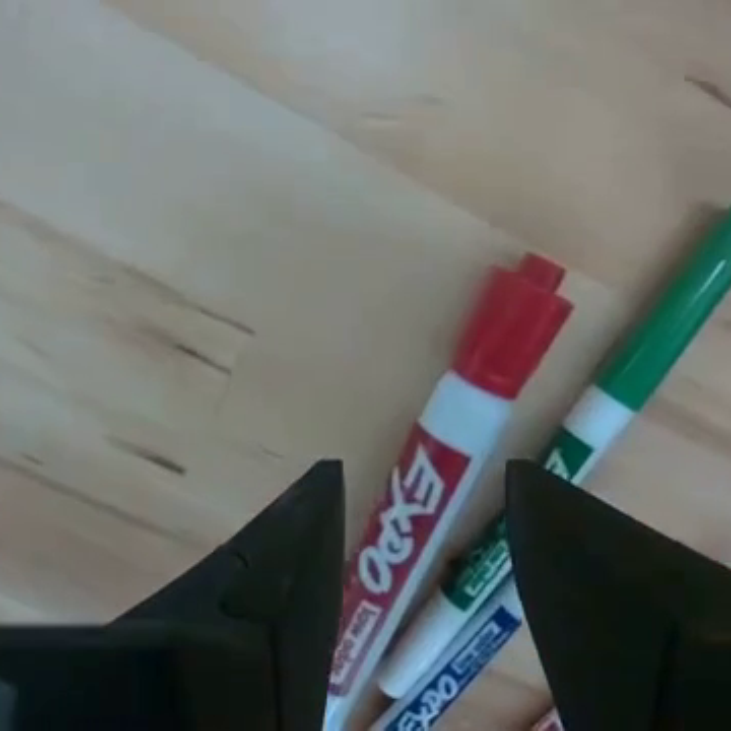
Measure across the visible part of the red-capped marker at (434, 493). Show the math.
Real size ≈ 1.7 cm
Edges: (393, 471), (461, 508)
Size in the image = sqrt((461 - 393)^2 + (508 - 471)^2) = 77 px
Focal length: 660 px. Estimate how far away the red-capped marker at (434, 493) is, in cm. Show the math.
Distance from the camera = focal length * real size / size in the image = 660 * 1.7 / 77 = 14.6 cm
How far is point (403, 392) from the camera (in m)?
0.149
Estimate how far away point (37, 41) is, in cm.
12.7
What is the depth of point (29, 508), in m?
0.153
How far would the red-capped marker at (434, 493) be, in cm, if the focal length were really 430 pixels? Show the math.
Distance from the camera = focal length * real size / size in the image = 430 * 1.7 / 77 = 9.5 cm
